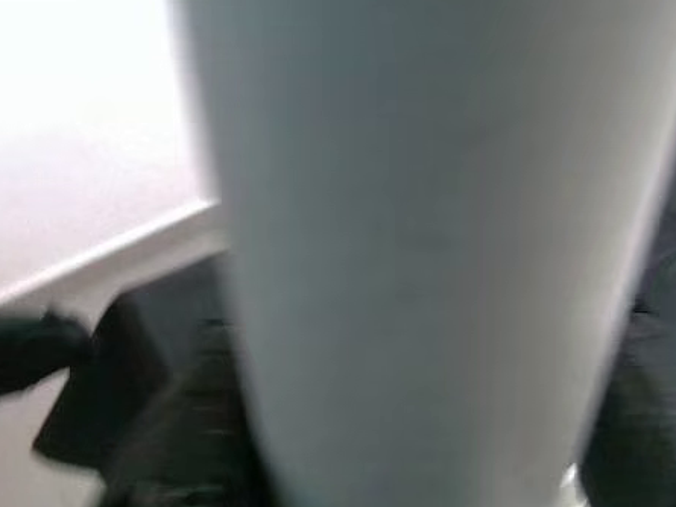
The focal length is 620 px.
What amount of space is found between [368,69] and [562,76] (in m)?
0.015

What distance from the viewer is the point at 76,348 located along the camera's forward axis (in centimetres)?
25.8

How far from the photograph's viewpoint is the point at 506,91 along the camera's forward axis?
47 mm

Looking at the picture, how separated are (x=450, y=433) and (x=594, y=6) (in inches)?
1.47

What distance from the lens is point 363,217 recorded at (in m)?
0.053

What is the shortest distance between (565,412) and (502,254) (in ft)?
0.060

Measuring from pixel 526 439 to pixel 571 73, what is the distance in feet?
0.110

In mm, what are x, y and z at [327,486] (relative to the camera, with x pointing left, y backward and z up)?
(1, -61, -23)

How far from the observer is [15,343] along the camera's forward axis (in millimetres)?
241

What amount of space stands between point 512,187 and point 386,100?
0.041 ft

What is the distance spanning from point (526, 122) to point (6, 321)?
244 millimetres

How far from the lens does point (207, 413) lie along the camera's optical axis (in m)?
0.064

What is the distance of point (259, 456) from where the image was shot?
0.066 m

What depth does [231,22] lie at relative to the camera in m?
0.051

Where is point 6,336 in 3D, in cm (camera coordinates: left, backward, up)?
(12.4, -23.9, -3.1)

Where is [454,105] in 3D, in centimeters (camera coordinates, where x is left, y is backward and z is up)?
(-0.9, -4.7, 1.1)

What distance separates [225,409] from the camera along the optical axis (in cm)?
6.5

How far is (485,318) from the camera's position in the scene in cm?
5.6
